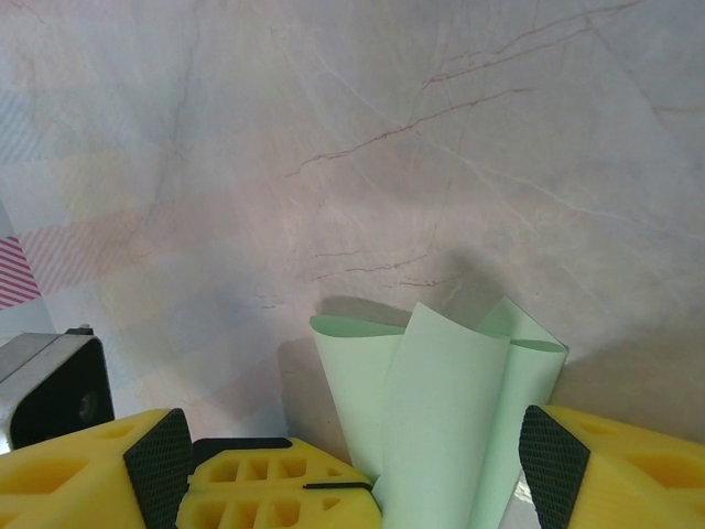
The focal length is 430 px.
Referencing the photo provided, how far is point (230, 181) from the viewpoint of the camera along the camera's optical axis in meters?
0.15

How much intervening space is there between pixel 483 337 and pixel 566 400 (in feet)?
0.07

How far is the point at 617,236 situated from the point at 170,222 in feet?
0.58

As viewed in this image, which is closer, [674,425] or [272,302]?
[674,425]

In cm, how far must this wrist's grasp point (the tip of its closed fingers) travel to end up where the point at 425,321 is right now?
2.8

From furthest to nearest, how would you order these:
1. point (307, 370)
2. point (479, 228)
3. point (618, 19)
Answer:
point (307, 370), point (479, 228), point (618, 19)

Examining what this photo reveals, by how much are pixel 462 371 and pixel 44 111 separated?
306 mm

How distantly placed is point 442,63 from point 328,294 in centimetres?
7.3

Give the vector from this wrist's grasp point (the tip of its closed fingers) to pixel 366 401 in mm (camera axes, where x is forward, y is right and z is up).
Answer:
(39, 4, -6)

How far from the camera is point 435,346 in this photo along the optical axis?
99 mm

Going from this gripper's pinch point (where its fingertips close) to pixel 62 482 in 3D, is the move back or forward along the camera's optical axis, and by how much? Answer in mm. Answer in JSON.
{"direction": "back", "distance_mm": 20}

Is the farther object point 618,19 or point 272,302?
point 272,302

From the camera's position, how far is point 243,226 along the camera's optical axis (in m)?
0.15

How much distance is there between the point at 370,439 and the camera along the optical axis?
13.7cm

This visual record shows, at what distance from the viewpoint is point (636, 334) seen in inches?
2.99

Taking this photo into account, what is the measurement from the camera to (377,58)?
0.306 feet

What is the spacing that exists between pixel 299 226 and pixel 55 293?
1.485 feet

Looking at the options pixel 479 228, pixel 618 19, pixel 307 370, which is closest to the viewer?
pixel 618 19

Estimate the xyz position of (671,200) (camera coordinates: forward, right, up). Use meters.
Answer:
(0.066, 0.050, 0.010)

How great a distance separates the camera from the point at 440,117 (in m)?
0.09

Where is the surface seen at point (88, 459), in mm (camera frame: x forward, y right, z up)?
(69, -42, -31)

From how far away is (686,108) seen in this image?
2.41 inches

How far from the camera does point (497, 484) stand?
4.26 inches

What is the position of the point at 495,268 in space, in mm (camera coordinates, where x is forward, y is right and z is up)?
(91, 31, 0)

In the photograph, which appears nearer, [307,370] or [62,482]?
[62,482]

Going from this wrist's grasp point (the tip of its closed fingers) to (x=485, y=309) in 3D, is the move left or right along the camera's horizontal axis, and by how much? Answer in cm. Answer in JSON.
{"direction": "right", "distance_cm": 2.9}

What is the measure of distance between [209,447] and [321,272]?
0.281 feet
